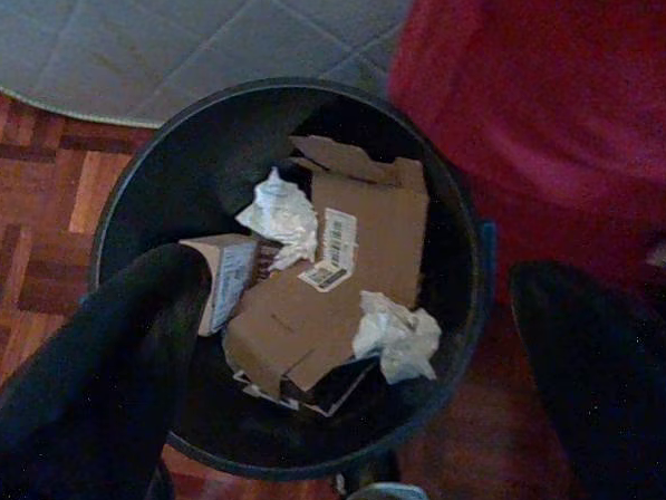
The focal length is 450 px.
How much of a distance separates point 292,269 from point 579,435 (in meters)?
0.406

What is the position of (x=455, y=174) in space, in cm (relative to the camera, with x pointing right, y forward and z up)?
(8.7, 31.6, 5.3)

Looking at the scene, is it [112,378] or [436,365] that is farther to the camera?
[436,365]

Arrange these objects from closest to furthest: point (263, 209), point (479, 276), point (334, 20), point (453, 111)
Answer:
1. point (453, 111)
2. point (479, 276)
3. point (334, 20)
4. point (263, 209)

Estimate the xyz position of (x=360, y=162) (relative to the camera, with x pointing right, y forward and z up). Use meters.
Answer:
(0.024, 0.383, 0.075)

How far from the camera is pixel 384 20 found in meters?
0.379

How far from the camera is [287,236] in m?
0.472

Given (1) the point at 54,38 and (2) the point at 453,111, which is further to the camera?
(1) the point at 54,38

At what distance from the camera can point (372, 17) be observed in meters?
0.377

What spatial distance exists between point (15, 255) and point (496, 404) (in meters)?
0.700

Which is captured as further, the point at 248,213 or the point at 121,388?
the point at 248,213

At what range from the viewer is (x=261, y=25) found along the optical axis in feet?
1.339

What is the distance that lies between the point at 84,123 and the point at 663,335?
781 millimetres

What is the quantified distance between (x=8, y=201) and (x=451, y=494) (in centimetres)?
74.1

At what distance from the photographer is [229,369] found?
0.429m

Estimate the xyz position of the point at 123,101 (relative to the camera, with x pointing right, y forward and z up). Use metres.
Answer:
(-0.281, 0.600, 0.199)

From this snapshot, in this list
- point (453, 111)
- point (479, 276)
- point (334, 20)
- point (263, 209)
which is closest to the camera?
point (453, 111)

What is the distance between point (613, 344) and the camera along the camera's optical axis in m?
0.067

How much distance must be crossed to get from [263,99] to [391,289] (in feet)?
0.650

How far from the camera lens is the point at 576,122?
0.640ft

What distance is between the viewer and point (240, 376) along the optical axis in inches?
16.50

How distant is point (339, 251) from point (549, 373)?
0.373 metres

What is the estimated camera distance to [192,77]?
510mm
